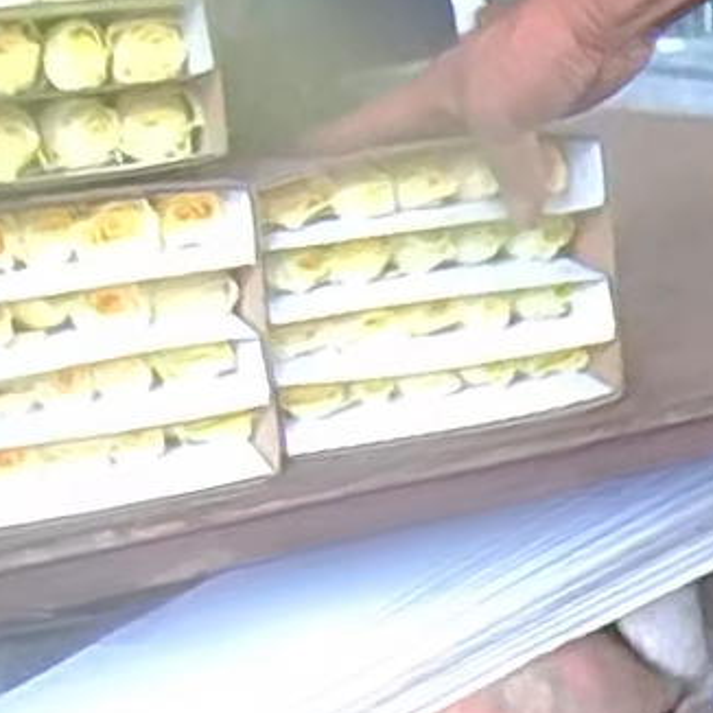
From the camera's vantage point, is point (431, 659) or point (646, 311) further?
point (431, 659)

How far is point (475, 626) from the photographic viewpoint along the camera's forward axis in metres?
0.90

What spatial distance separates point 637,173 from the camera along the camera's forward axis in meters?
1.14

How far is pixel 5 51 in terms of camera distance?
22.12 inches

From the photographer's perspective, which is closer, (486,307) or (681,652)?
(486,307)

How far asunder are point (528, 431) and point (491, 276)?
87 mm

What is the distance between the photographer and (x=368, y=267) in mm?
660

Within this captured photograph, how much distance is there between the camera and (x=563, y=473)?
0.67 m

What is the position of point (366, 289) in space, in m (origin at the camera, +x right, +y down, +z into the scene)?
(0.005, -0.033, 0.669)

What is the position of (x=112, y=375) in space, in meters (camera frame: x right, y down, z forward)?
(-0.111, 0.008, 0.611)

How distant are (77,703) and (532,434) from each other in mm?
395

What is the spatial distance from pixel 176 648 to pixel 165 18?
1.511ft

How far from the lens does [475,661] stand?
89.5cm

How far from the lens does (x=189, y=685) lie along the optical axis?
88.0 cm

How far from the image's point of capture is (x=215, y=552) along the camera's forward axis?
2.001ft

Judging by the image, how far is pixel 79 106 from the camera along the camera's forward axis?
57.0cm

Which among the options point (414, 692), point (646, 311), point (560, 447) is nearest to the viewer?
point (560, 447)

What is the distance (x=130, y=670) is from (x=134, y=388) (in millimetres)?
328

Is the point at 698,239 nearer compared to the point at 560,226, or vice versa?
the point at 560,226

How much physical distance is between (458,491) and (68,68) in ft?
0.87

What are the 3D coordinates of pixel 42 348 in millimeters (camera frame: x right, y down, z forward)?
(-143, -4, 612)

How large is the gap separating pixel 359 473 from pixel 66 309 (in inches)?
5.98

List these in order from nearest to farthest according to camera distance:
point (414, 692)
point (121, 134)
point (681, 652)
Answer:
point (121, 134) < point (414, 692) < point (681, 652)
